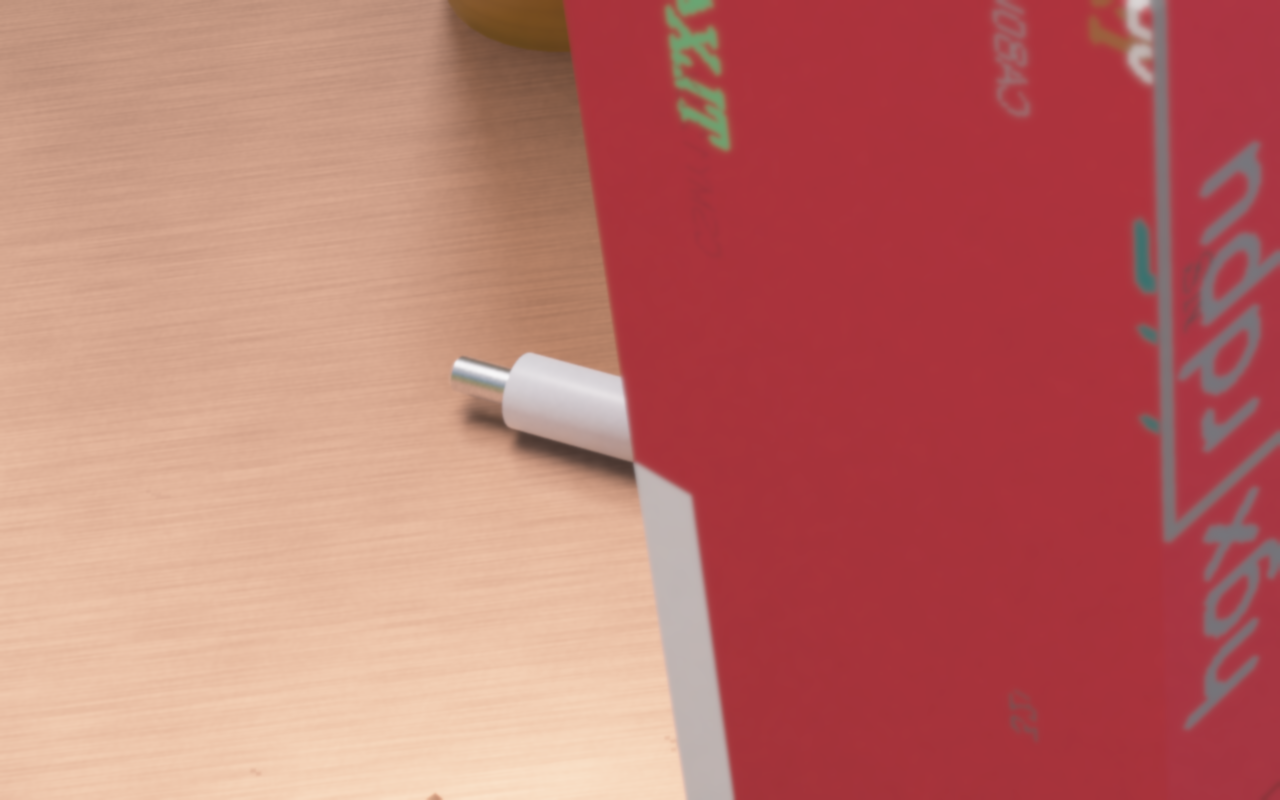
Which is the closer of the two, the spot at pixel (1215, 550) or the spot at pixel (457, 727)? Of the spot at pixel (1215, 550) and the spot at pixel (457, 727), the lower depth value goes to the spot at pixel (1215, 550).
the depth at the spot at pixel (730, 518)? The picture puts the spot at pixel (730, 518) at a depth of 368mm.
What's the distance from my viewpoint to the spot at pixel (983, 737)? The spot at pixel (983, 737) has a depth from the camera of 357mm.
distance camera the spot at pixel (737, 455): Relative to the camera, the spot at pixel (737, 455) sits at a depth of 360mm.
